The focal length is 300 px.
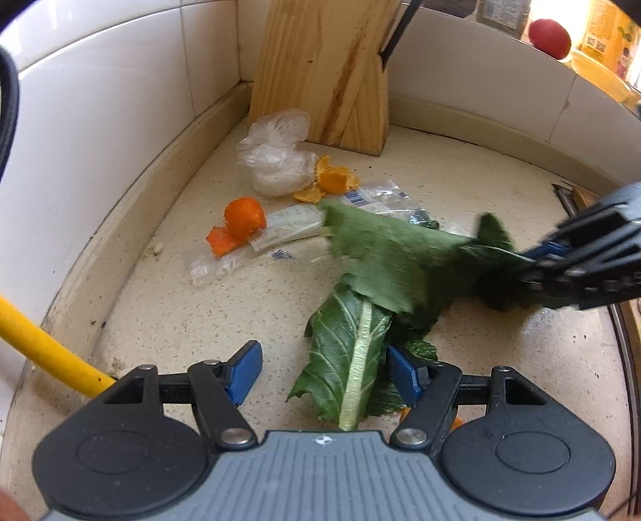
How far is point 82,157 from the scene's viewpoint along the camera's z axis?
0.428ft

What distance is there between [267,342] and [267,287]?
0.039 m

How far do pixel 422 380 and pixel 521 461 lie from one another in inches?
1.96

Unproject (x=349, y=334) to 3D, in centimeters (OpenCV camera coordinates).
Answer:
(1.0, 2.5, 13.0)

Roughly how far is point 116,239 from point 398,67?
35.2cm

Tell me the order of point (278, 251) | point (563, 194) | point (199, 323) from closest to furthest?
point (199, 323), point (278, 251), point (563, 194)

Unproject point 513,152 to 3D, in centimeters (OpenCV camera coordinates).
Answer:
(26.9, -18.2, 34.0)

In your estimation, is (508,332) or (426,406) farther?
(508,332)

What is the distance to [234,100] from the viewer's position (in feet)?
0.995

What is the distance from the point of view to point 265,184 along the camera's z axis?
23.4cm

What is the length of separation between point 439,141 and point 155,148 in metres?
0.334

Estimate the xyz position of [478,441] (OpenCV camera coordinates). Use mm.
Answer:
(35, 38, 55)

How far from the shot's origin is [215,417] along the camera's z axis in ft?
0.217

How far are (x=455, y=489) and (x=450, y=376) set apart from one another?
4.8 cm

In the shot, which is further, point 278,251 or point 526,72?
point 526,72

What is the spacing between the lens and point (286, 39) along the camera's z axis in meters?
0.215

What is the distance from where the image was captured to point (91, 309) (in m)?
0.151

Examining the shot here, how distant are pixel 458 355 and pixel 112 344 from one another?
22.9 centimetres

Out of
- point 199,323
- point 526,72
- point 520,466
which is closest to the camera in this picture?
point 520,466

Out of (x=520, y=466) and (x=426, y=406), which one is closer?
(x=520, y=466)

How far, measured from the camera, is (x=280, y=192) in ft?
0.791

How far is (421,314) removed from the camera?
0.522 ft

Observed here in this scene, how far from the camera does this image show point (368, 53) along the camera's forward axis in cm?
21.4
